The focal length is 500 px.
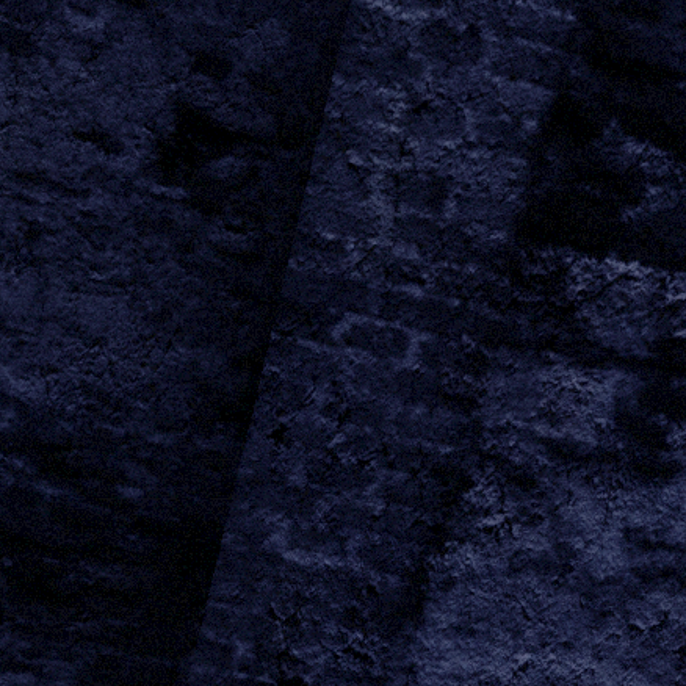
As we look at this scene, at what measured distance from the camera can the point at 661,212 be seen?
1074 mm

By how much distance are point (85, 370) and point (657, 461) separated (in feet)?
5.66

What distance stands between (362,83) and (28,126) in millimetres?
1274

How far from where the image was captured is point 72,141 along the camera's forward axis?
168 cm

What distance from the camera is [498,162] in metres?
1.05

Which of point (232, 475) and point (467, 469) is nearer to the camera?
point (467, 469)

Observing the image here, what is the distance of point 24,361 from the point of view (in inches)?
67.9

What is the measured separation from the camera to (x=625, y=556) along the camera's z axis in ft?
3.64

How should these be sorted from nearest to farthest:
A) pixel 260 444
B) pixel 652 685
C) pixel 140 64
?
pixel 260 444
pixel 652 685
pixel 140 64

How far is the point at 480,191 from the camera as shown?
1052 mm

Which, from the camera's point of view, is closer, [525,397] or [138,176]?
[525,397]

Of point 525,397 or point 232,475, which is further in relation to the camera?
point 232,475

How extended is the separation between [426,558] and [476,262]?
2.12 ft

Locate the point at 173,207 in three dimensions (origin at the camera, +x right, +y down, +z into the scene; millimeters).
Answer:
(-587, -464, 1724)

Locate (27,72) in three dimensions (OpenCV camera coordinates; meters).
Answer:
(-1.04, -0.89, 1.65)

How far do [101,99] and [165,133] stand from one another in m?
0.23

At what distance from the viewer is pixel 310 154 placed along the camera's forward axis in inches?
68.8

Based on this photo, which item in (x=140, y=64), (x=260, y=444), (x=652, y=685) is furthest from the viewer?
(x=140, y=64)

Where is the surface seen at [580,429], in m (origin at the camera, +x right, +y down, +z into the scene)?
(0.51, 0.19, 1.09)

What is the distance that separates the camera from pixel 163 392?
5.82ft

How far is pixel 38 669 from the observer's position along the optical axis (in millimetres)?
1825

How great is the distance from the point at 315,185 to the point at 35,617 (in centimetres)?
191

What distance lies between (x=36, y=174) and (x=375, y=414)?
145cm
